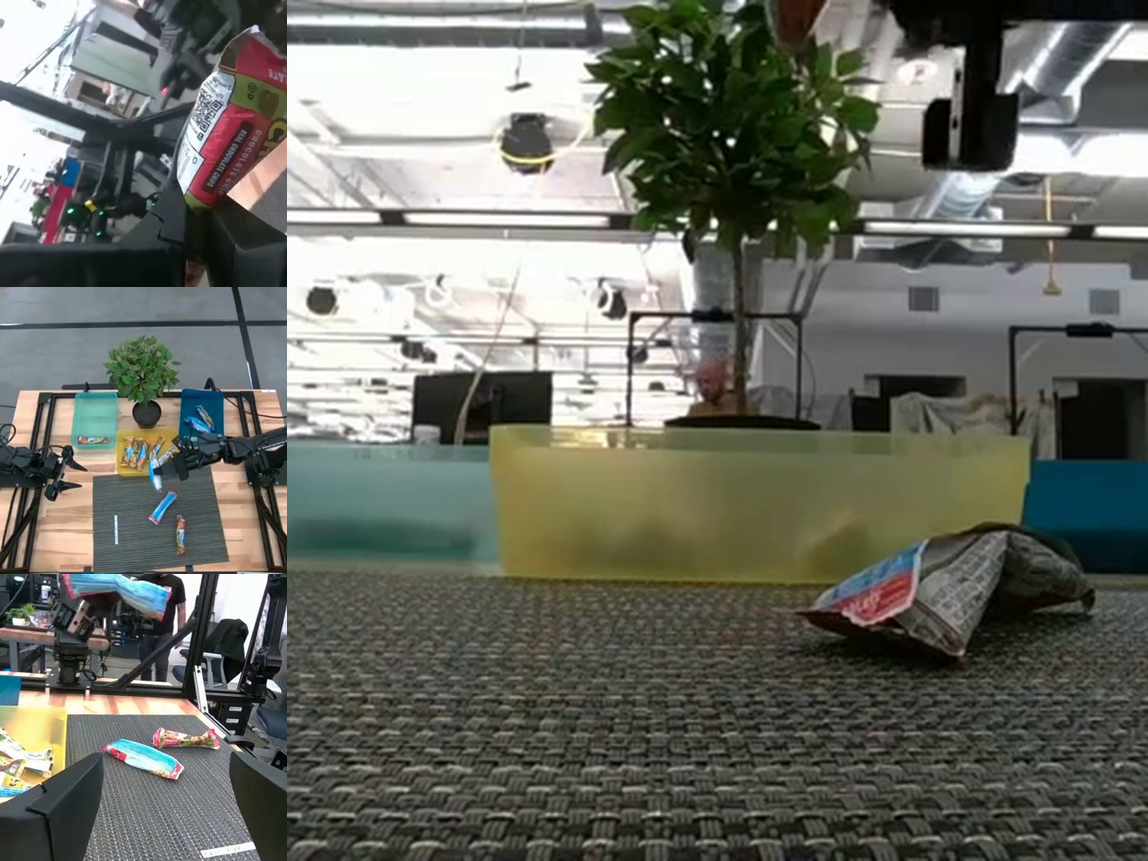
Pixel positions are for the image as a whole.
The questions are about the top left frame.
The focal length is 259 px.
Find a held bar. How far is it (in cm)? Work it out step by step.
Position in the image: (235, 131)
Edges: (199, 90), (262, 157)
Span in pixels = sqrt((262 - 199)^2 + (157 - 90)^2) = 92 px
Actual span: about 2.8 cm
Distance from the camera = focal length * actual span / span in pixels = 259 * 2.8 / 92 = 7.9 cm
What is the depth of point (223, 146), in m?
0.077
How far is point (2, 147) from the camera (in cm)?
394.9
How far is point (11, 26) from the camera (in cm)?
357.4
